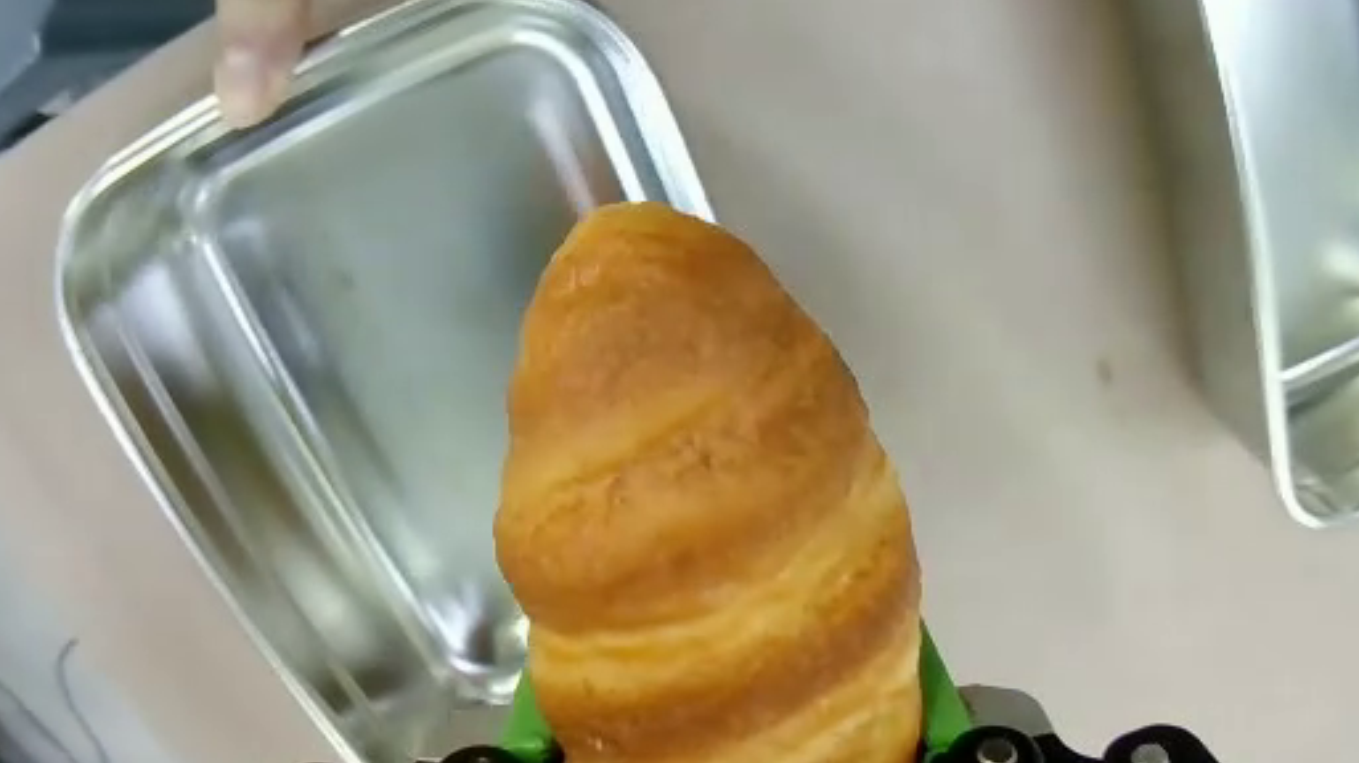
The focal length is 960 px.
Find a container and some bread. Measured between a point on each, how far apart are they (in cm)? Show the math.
Container: at (295, 292), depth ≈ 22.3 cm
Bread: at (705, 549), depth ≈ 9.7 cm
Gap across the image ≈ 10.2 cm
Depth gap = 22.3 − 9.7 = 12.6 cm
Straight-line distance = √(gap across the image² + depth gap²) = √(10.2² + 12.6²) = 16.2 cm
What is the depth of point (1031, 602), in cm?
27.6
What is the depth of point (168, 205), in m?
0.20
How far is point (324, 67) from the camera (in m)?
0.16
